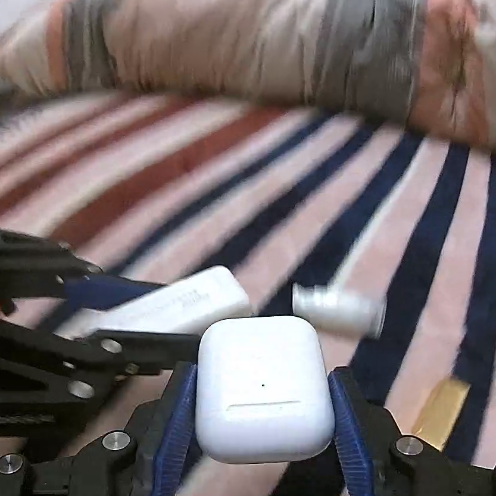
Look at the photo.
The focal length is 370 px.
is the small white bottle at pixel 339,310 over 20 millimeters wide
yes
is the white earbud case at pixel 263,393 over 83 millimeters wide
no
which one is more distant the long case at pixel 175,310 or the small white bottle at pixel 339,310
small white bottle
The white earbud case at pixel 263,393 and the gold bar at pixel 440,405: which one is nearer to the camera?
white earbud case
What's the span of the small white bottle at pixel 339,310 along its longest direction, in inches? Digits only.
2.4
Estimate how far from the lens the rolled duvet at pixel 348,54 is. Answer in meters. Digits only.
0.438
